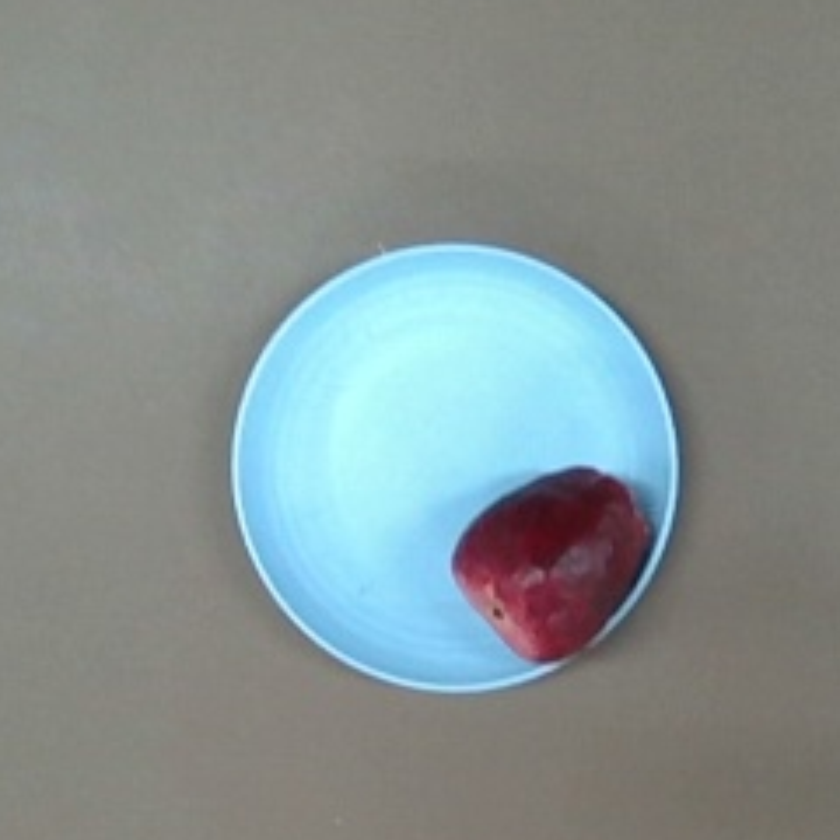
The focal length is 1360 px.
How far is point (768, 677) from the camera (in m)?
0.641
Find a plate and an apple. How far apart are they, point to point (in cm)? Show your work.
Plate: pixel (386, 449), depth ≈ 62.5 cm
Apple: pixel (551, 558), depth ≈ 56.1 cm
Gap in the image plane ≈ 8.9 cm
Depth gap = 62.5 − 56.1 = 6.4 cm
Distance = √(gap in the image plane² + depth gap²) = √(8.9² + 6.4²) = 11.0 cm
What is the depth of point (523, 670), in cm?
62.6
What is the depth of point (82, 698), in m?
0.659
